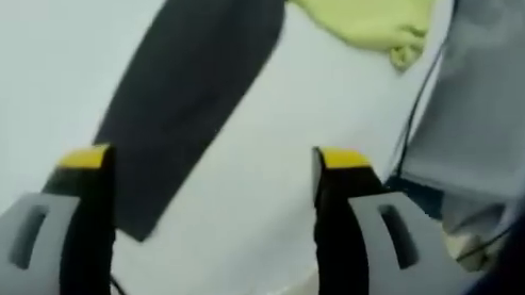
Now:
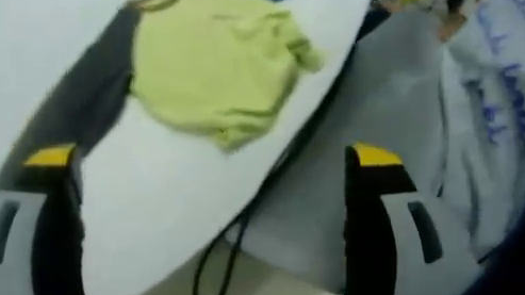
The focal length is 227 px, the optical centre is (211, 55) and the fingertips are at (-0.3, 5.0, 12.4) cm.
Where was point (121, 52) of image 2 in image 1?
out of view
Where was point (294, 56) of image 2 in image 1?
out of view
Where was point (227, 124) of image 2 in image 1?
[403, 42]
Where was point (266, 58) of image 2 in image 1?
out of view
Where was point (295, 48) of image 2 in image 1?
out of view
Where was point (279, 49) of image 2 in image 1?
out of view
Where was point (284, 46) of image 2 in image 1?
out of view
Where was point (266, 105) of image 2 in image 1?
[425, 25]
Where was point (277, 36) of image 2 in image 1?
out of view
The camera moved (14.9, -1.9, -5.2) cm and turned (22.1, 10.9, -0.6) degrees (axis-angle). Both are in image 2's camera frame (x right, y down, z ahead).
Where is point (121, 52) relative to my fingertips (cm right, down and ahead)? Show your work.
In image 1: out of view, so can't triangulate
Depth by eye ≈ 34.6 cm
Right of the camera ≈ -14.5 cm
Down from the camera ≈ -0.4 cm
From the fingertips = (right, down, depth) - fingertips = (-14.5, -0.4, 34.6) - (-0.3, 5.0, 12.4) = (-14.2, -5.4, 22.2) cm
Between the fingers? no
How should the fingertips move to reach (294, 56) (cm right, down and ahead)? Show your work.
In image 1: out of view, so can't triangulate
Depth by eye ≈ 34.3 cm
Right of the camera ≈ 13.1 cm
Down from the camera ≈ 0.2 cm
From the fingertips = (right, down, depth) - fingertips = (13.1, 0.2, 34.3) - (-0.3, 5.0, 12.4) = (13.4, -4.8, 21.9) cm
Between the fingers? no
